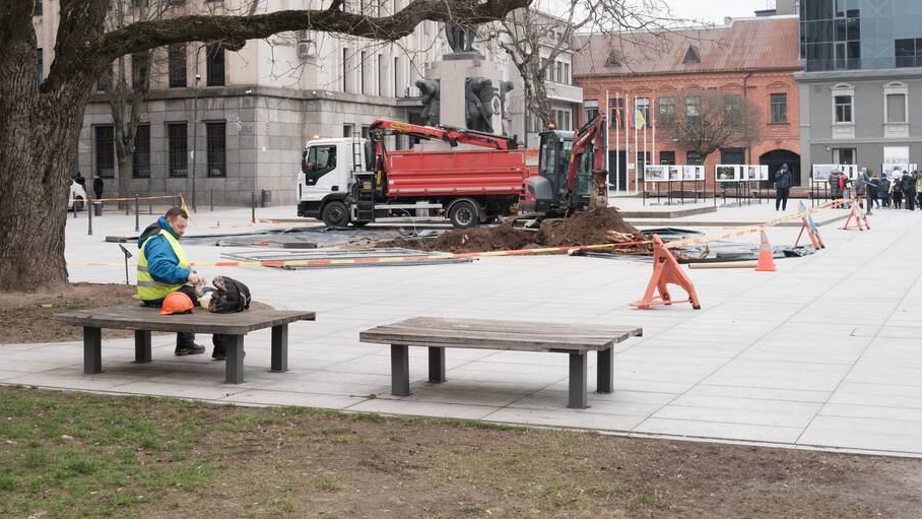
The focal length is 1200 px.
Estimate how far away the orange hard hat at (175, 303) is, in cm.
963.3
